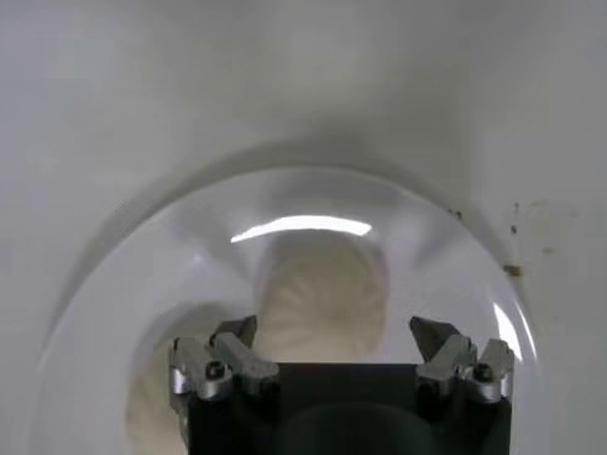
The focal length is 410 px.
Operator: The spot at [95, 350] and the spot at [573, 144]: which of them is farther from the lens? Answer in JSON.
Robot: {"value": "spot at [573, 144]"}
Operator: Can you tell how far the spot at [605, 214] is from the camera? Use meters. Answer in JSON.
Robot: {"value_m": 0.298}
Operator: Check whether the distance from the camera to the spot at [287, 116] is below 0.1m. Answer in JSON.
Robot: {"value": false}
Operator: Work out how far the spot at [336, 178] is from the camera's viewpoint. Use meters. Answer in JSON.
Robot: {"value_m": 0.259}
Operator: quick q: the spot at [301, 287] under 0.1m from the cam? Answer in JSON.
Robot: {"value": false}
Operator: Taking 0.18m as the threshold, is the spot at [95, 123] beyond it from the camera? Answer in JSON.
Robot: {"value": true}
Operator: In the actual world, the spot at [301, 287] is how far from the spot at [573, 144]? Use meters. Answer in JSON.
Robot: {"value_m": 0.230}
